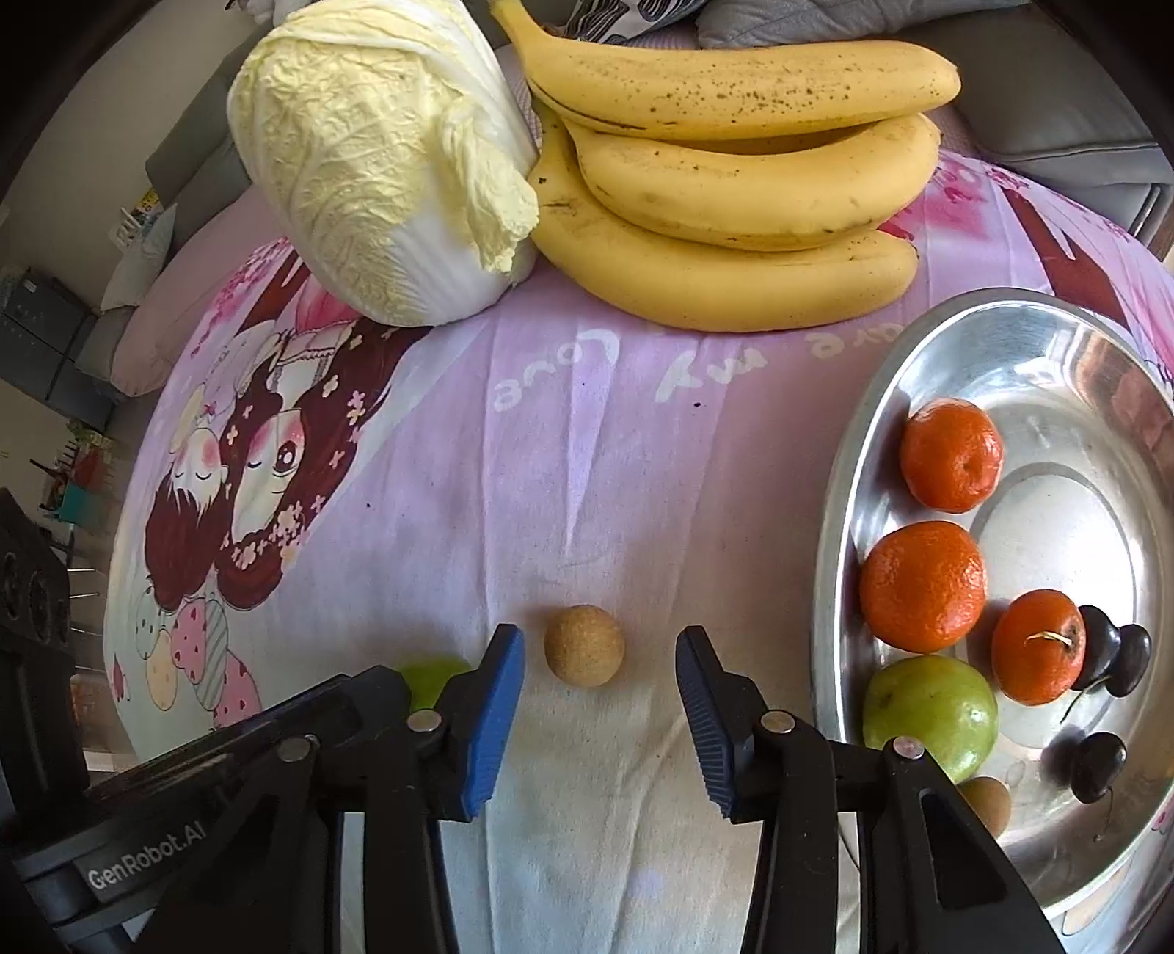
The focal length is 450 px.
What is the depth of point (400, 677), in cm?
12.9
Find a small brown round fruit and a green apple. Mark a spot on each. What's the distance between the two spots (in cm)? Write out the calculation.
Small brown round fruit: pixel (585, 641), depth: about 13.2 cm
Green apple: pixel (939, 700), depth: about 8.4 cm
Offset across the image: about 9.3 cm
Depth offset = 13.2 - 8.4 = 4.8 cm
Straight-line distance = sqrt(offset across the image^2 + depth offset^2) = sqrt(9.3^2 + 4.8^2) = 10.5 cm
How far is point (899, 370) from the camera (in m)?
0.110
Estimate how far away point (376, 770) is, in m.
0.061
